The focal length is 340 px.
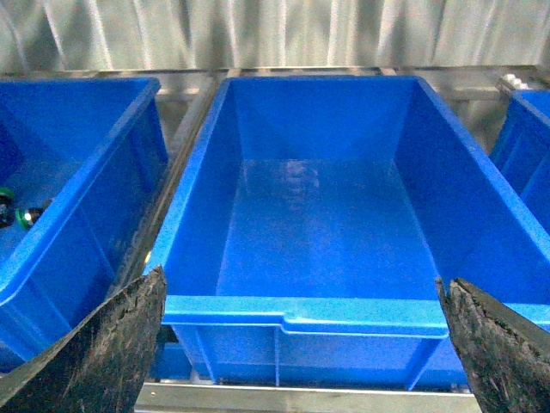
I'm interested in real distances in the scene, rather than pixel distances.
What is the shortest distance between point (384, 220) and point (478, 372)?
0.522 m

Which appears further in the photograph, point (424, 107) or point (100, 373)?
point (424, 107)

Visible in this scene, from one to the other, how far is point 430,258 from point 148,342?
0.504 metres

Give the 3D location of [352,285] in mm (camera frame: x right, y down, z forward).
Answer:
(110, 105, 485)

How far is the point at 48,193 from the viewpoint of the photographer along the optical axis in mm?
648

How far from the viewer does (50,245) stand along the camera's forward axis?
12.84 inches

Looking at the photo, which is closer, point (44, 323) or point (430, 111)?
point (44, 323)

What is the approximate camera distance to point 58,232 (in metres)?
0.337

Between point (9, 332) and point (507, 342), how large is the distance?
374 mm

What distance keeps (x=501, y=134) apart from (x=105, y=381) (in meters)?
0.699

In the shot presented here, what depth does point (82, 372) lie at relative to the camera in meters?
0.067

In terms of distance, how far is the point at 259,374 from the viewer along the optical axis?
1.190 ft

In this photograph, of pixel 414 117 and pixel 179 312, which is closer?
pixel 179 312

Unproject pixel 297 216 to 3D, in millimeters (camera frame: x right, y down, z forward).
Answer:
(39, 10, 601)

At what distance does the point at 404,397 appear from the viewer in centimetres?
34.4

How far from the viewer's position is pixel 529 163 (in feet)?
1.719

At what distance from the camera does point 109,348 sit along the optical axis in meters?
0.074

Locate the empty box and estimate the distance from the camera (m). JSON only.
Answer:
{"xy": [301, 311], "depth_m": 0.252}
